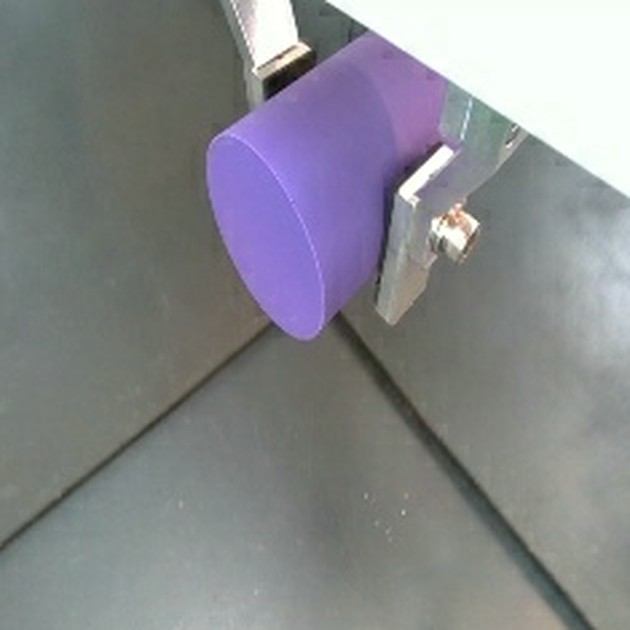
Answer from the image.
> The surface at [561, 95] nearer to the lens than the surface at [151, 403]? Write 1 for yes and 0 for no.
1
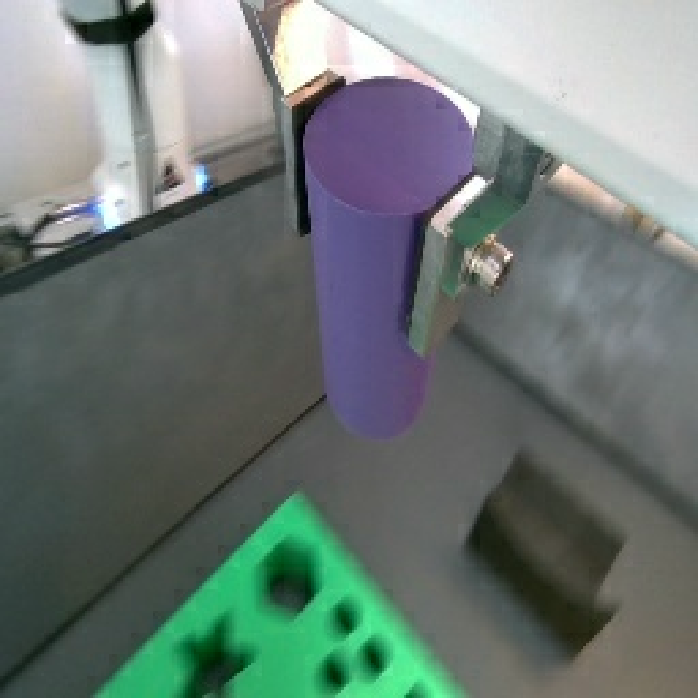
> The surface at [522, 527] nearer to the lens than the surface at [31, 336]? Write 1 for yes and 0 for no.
0
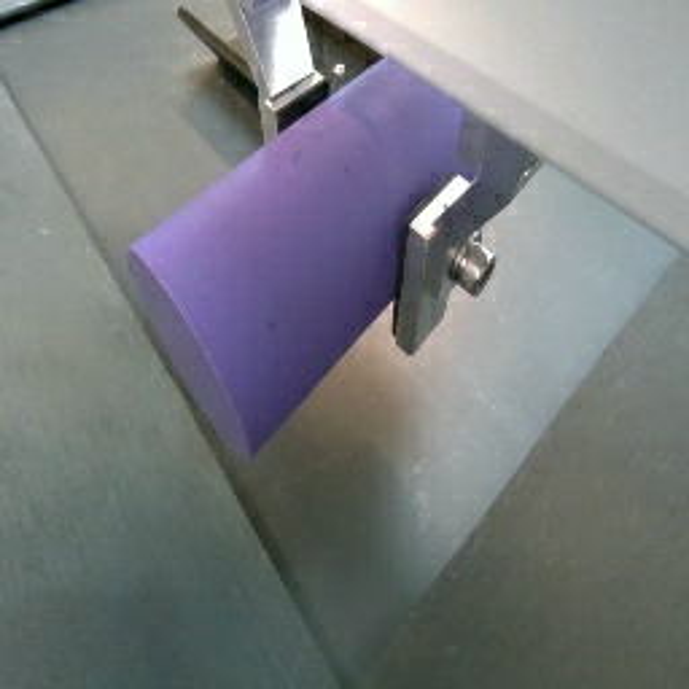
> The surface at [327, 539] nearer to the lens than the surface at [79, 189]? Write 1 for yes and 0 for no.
1
